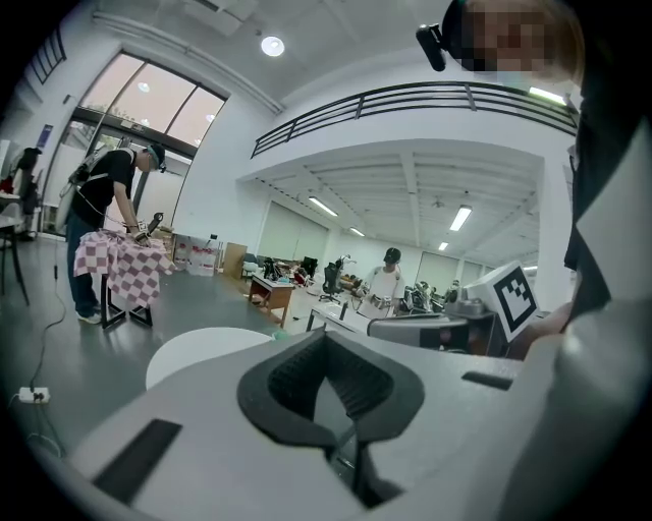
Query: What is the Euclidean distance between the spot at pixel (x=316, y=120) and the spot at pixel (x=421, y=184), in m? Tell me briefly.
Result: About 2.21 meters apart.
Query: Please estimate how far the spot at pixel (x=348, y=147) lies from the spot at pixel (x=356, y=204). (in m) Tell me briefly.
Result: The distance is about 2.40 meters.
Query: please estimate depth for the table at (x=198, y=352)
(in m) Tell me briefly. Answer skip if you can't see it.
Result: The camera is 0.37 meters from the table at (x=198, y=352).
